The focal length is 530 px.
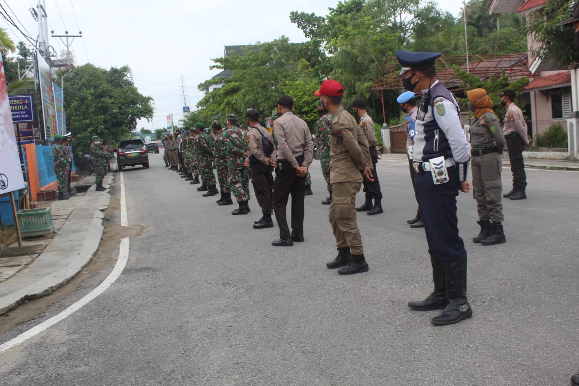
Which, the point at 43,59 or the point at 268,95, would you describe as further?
the point at 268,95

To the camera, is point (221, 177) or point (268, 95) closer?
point (221, 177)

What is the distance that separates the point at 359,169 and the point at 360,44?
29.5 metres

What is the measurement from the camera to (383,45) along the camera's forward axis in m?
33.4

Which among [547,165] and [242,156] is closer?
[242,156]

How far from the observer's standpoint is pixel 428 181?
4050mm

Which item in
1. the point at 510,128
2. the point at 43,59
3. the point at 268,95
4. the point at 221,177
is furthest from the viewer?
the point at 268,95

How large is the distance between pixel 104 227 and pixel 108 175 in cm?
1761

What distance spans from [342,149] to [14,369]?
3.52m

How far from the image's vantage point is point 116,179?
78.6 ft

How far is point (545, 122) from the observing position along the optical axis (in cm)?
1982

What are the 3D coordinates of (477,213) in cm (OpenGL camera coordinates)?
(302, -33, -862)

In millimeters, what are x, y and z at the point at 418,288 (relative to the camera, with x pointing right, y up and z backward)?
(1191, -886, -4949)

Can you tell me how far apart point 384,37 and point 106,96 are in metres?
16.9

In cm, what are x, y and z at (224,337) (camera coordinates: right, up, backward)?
(-50, -111, -411)

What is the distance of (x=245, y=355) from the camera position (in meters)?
3.74

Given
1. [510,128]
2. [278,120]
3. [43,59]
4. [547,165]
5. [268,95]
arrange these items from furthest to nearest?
[268,95] > [43,59] > [547,165] > [510,128] > [278,120]

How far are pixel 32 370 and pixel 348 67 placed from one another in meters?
32.1

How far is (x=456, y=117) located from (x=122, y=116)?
27.2 m

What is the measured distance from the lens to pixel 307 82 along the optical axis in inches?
1505

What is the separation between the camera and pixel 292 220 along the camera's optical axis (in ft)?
24.3

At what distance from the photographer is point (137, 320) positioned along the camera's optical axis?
467 centimetres

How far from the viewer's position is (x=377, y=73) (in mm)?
32760
